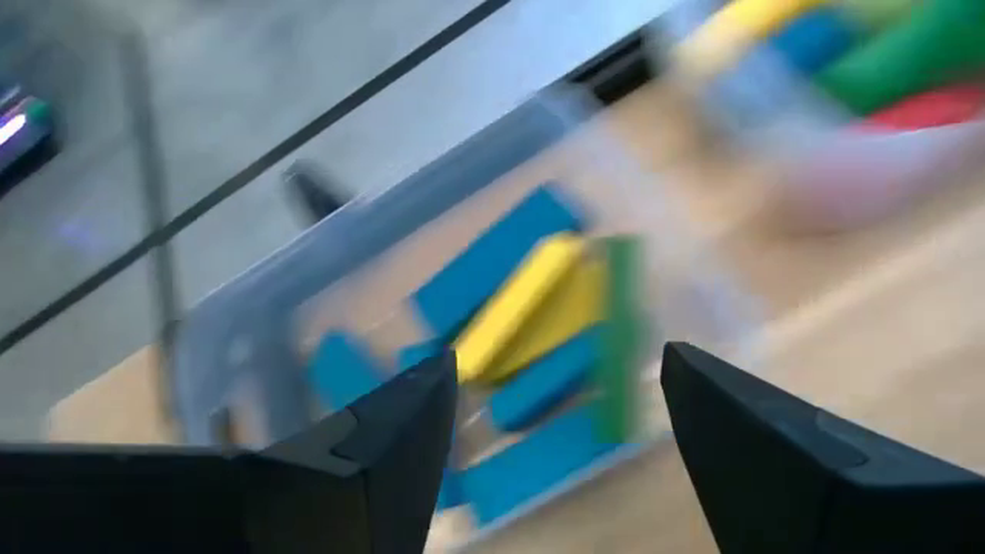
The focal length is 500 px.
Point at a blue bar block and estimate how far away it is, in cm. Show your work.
Location: (508, 479)
Opposite edges: (523, 440), (550, 486)
Span in the image = √((550 − 523)² + (486 − 440)²) = 53 px
Real span ≈ 2.1 cm
Distance = focal length × real span / span in the image = 500 × 2.1 / 53 = 19.8 cm
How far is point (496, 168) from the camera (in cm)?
28.5
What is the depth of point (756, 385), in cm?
8.1
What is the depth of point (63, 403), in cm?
34.1
